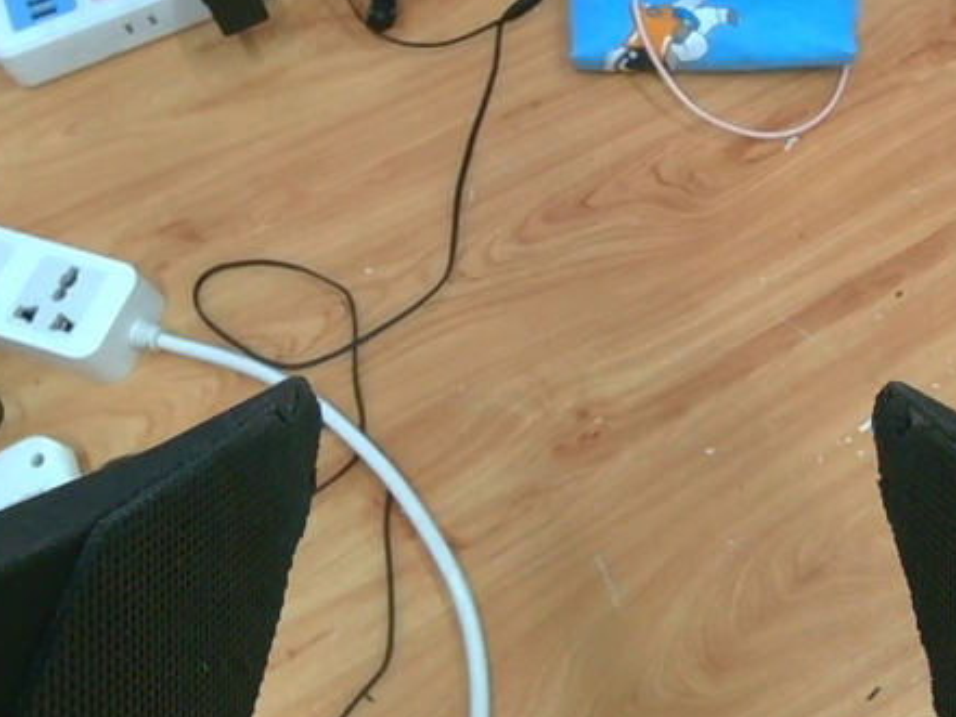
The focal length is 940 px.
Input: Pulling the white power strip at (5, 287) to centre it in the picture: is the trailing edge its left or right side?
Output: left
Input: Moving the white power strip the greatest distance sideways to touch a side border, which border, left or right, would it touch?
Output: right
